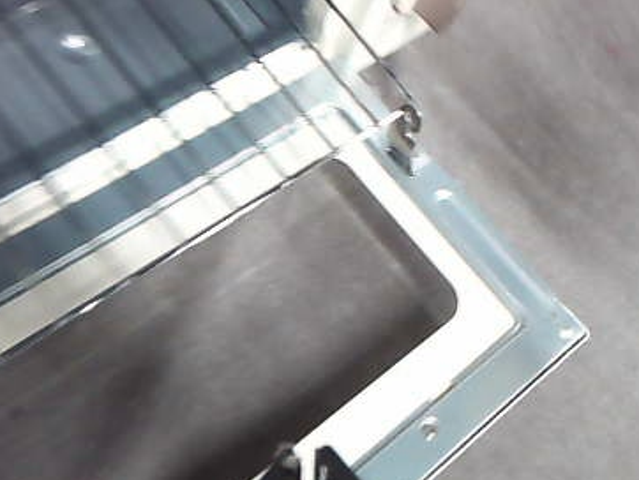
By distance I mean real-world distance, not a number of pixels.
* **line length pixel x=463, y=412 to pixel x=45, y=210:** 7.0 inches
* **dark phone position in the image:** Dark phone not visible
